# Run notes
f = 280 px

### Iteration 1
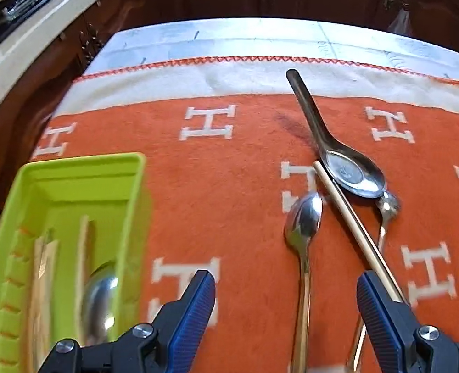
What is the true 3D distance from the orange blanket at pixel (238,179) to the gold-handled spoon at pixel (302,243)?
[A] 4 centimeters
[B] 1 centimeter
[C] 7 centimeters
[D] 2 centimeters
C
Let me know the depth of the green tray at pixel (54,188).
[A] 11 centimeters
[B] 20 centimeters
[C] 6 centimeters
B
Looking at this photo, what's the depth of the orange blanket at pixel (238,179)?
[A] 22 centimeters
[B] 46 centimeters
A

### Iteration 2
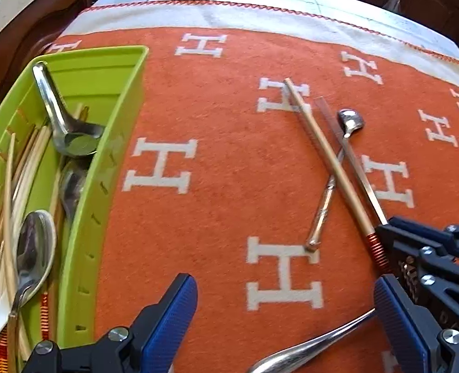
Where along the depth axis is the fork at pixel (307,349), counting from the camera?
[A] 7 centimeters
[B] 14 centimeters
B
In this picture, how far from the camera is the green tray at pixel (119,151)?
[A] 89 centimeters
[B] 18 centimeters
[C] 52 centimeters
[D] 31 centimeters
B
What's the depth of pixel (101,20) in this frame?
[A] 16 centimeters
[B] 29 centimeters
B
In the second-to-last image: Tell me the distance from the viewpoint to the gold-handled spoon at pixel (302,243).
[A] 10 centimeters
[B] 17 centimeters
B
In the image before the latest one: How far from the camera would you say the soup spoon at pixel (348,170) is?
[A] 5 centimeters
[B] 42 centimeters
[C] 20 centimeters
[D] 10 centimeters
C
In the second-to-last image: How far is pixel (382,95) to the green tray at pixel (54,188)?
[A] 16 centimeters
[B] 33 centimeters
B
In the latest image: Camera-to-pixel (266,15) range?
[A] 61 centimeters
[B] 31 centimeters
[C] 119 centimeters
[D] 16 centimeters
B
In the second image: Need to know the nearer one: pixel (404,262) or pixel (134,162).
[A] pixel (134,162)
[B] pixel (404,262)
B
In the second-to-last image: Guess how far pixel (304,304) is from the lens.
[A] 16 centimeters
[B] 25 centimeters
A
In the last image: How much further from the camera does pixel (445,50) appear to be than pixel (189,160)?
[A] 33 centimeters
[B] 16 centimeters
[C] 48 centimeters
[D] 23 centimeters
B
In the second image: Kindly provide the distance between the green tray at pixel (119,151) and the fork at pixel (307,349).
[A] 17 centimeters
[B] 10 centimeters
A
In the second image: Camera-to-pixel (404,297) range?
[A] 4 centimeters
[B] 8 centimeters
B
